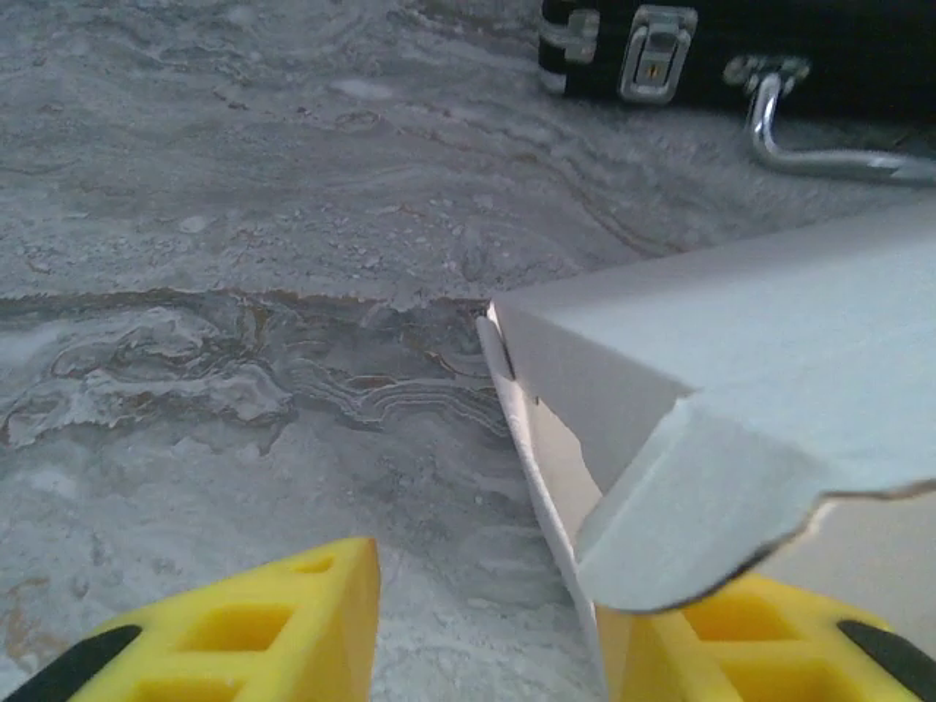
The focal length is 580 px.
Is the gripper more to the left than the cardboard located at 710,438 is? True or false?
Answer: True.
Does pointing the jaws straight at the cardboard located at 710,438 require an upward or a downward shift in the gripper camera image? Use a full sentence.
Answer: In the wrist camera image, pointing straight at the cardboard located at 710,438 requires the gripper to move up.
